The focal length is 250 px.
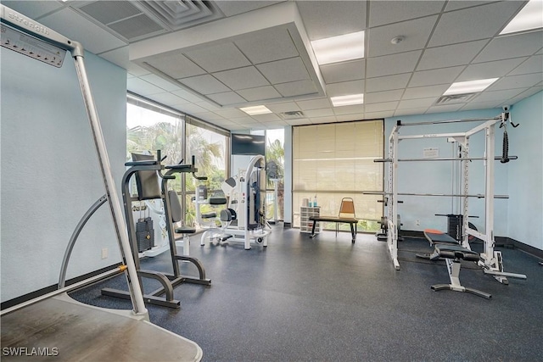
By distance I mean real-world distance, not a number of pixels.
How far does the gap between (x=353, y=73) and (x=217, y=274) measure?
336 cm

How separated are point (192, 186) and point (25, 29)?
14.4 ft

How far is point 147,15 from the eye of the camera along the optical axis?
233 cm

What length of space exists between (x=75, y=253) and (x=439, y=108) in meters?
6.59

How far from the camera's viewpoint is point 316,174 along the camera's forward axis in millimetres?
6543

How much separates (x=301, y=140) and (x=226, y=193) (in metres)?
2.59

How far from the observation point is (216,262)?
383 cm

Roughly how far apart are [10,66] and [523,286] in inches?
238

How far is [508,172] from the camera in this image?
5.00m

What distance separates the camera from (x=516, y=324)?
2203 millimetres

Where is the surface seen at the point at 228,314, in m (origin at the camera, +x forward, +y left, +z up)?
(2.31, 0.40, -1.25)

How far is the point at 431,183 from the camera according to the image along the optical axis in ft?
18.1

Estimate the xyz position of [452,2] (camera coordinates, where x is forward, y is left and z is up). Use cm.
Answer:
(212, -155, 153)

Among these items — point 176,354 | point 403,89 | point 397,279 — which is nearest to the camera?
point 176,354

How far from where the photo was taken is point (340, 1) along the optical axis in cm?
213

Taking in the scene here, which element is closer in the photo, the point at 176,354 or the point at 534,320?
the point at 176,354

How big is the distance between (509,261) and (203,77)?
217 inches

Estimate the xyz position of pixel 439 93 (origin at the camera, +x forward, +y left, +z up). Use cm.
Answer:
(427, -289, 151)

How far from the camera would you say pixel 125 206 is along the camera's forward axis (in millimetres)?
2496

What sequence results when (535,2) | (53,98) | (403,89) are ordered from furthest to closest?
(403,89), (53,98), (535,2)

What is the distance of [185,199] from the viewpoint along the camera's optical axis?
5.50 meters

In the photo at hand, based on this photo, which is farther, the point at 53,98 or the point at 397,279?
the point at 397,279

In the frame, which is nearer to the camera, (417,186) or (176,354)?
(176,354)
